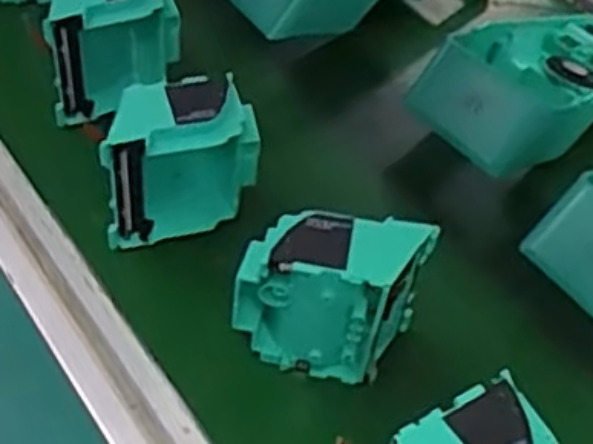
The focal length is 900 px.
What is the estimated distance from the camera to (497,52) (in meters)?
0.558

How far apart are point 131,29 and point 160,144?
4.12 inches

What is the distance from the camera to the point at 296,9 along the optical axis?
556mm

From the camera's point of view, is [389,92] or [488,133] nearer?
[488,133]

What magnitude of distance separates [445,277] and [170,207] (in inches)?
5.62

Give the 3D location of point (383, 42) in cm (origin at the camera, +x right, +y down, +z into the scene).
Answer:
(5.7, -11.8, 60.4)

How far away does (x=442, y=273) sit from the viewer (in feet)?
1.461

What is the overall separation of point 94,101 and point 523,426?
0.318 metres

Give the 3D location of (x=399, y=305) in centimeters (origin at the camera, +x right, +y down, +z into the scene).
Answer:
(4.7, 3.9, 41.6)

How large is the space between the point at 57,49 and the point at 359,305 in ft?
0.748

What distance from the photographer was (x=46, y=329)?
41.9 centimetres

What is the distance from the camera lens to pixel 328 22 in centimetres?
59.7

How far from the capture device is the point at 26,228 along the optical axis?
45.6 cm

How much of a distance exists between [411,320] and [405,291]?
0.032 m

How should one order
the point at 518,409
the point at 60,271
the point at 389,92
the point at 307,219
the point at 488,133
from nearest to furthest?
the point at 518,409 → the point at 307,219 → the point at 60,271 → the point at 488,133 → the point at 389,92

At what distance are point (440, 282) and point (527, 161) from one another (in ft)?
0.367

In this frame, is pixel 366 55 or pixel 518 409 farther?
pixel 366 55

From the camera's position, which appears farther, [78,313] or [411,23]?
[411,23]

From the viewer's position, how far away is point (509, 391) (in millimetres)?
337

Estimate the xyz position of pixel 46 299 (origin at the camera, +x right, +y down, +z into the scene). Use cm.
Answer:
(-12.1, 3.8, 43.0)

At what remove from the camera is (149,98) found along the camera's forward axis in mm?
433

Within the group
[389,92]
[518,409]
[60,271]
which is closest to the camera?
[518,409]

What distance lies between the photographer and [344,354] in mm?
409
